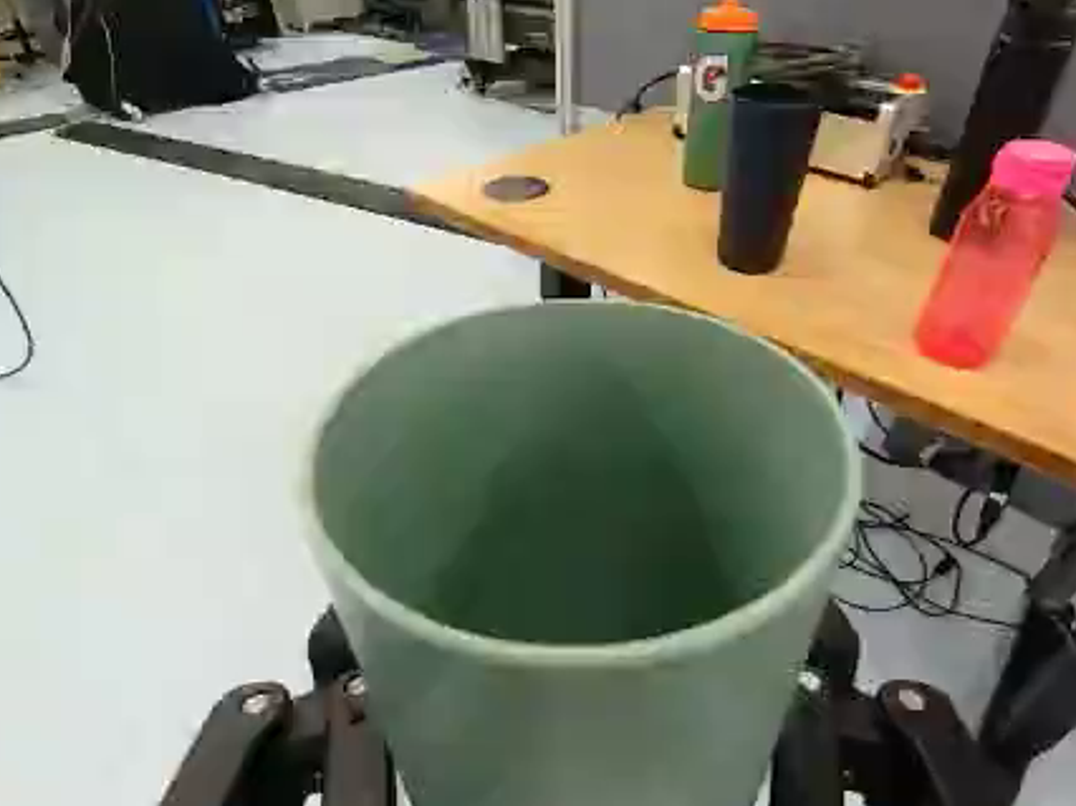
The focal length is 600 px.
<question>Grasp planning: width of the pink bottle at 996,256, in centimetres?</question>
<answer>6.7 centimetres</answer>
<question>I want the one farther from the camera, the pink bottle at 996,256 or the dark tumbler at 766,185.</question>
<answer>The dark tumbler</answer>
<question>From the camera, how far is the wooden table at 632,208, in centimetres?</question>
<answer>76.2 centimetres</answer>
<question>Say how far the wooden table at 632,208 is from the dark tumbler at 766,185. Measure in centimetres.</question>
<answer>23.7 centimetres</answer>
